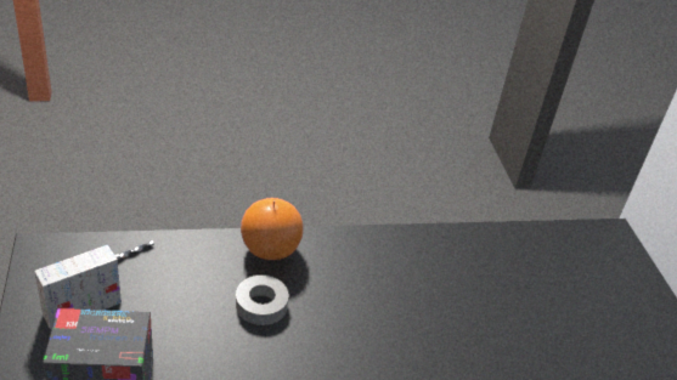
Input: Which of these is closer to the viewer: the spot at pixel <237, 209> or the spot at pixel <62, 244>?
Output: spot at pixel <62, 244>
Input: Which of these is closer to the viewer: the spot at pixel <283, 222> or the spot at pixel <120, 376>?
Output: spot at pixel <120, 376>
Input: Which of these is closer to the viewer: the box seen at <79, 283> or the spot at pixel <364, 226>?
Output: box seen at <79, 283>
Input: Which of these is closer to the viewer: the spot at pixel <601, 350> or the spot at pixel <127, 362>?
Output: spot at pixel <127, 362>
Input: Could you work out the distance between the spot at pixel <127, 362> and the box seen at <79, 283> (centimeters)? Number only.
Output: 14.7
